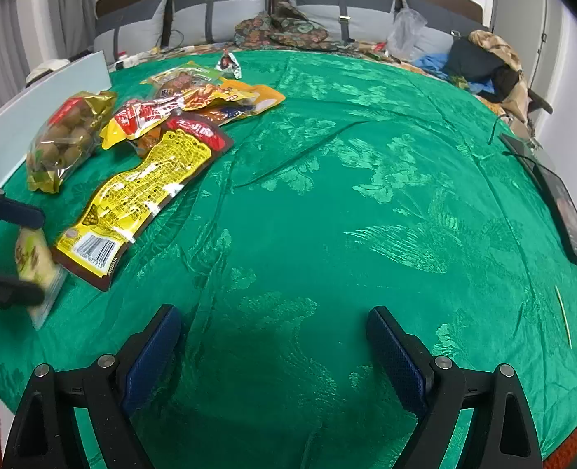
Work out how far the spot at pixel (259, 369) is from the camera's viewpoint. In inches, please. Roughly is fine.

4 in

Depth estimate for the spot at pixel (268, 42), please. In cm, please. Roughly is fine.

86 cm

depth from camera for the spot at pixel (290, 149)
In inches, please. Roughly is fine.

8 in

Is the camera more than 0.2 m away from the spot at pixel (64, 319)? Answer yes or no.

No

